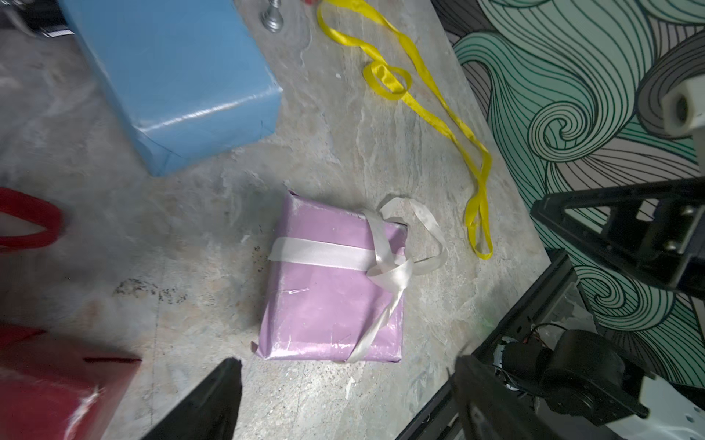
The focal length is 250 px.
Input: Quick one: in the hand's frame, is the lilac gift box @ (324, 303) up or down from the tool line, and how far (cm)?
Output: Down 7.0 centimeters.
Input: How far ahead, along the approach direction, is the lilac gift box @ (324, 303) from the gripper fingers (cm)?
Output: 10.5 centimeters.
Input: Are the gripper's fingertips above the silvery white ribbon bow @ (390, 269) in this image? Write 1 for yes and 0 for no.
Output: 0.
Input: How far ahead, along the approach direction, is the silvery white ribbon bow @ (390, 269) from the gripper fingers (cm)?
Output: 13.1 centimeters.
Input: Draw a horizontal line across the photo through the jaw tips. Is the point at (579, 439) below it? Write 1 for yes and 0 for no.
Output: 1.
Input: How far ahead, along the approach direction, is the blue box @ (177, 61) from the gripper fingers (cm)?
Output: 18.5 centimeters.
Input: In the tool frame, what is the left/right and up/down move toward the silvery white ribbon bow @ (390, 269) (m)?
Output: Right 0.041 meters and down 0.055 meters.
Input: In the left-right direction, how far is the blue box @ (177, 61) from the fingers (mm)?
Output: Left 145 millimeters.
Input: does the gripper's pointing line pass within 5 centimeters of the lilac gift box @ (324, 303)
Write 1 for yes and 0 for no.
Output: 0
